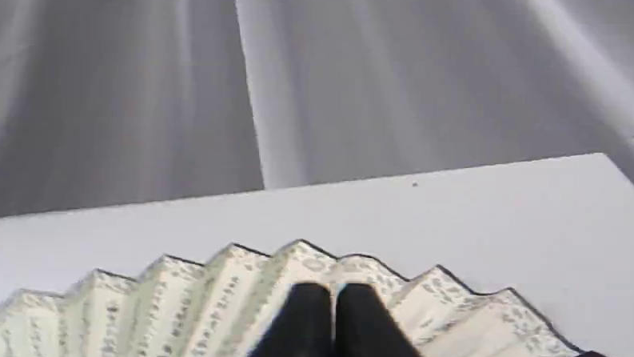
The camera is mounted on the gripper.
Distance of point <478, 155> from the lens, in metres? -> Its depth is about 1.37 m.
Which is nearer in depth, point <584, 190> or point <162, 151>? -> Point <584, 190>.
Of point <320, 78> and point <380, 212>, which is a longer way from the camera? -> Point <320, 78> is further away.
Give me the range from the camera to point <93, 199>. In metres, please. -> Somewhere near 1.49 m.
